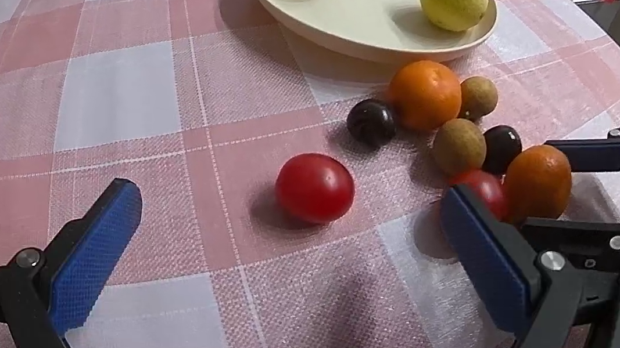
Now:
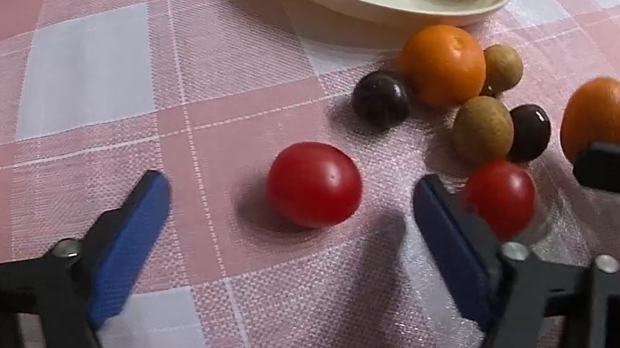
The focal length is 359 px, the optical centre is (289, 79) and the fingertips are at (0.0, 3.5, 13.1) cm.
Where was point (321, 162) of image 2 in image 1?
[321, 168]
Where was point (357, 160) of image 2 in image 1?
[351, 171]
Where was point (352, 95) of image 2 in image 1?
[347, 120]
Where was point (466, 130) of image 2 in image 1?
[443, 147]
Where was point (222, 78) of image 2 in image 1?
[238, 105]
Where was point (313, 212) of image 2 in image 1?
[314, 210]
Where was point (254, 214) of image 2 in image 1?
[265, 214]
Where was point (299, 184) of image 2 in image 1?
[302, 186]
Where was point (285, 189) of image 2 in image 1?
[290, 191]
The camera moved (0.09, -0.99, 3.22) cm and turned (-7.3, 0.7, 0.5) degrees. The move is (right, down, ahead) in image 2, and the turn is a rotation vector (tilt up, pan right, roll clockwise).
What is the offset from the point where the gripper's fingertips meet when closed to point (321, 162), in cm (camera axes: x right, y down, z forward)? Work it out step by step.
Match in image 1: (321, 168)
Lens distortion: small
Without the rotation = (321, 168) rotated by (7.3, -0.7, -0.5) degrees = (316, 120)
Parallax in y = 120 - 162 = -42 px
Pixels from centre = 120 - 79 = 41 px
Depth = (focal length · move down - pixels from centre · move ahead) / parallax = (359 · (-0.99) - 41 · 3.22) / (-42) = (-355.41 - 132.02) / (-42) = -487.43 / (-42) = 11.6 cm
Right of the camera = (x - centre x) · depth / focal length = (321 - 289) · 11.6 / 359 = 1.0 cm
Down from the camera = (y - centre y) · depth / focal length = (162 - 79) · 11.6 / 359 = 2.7 cm
From the fingertips = (right, down, depth) - fingertips = (1.0, 2.7, 11.6) - (0.0, 3.5, 13.1) = (1.0, -0.8, -1.5) cm
Between the fingers? maybe
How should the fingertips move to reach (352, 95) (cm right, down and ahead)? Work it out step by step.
Match in image 1: (347, 120)
Lens distortion: small
Without the rotation = (347, 120) rotated by (7.3, -0.7, -0.5) degrees = (342, 74)
Parallax in y = 74 - 95 = -21 px
Pixels from centre = 74 - 79 = -5 px
Depth = (focal length · move down - pixels from centre · move ahead) / parallax = (359 · (-0.99) - (-5) · 3.22) / (-21) = (-355.41 - (-16.1)) / (-21) = -339.31 / (-21) = 16.2 cm
Right of the camera = (x - centre x) · depth / focal length = (352 - 289) · 16.2 / 359 = 2.8 cm
Down from the camera = (y - centre y) · depth / focal length = (95 - 79) · 16.2 / 359 = 0.7 cm
From the fingertips = (right, down, depth) - fingertips = (2.8, 0.7, 16.2) - (0.0, 3.5, 13.1) = (2.8, -2.8, 3.1) cm
Between the fingers? no
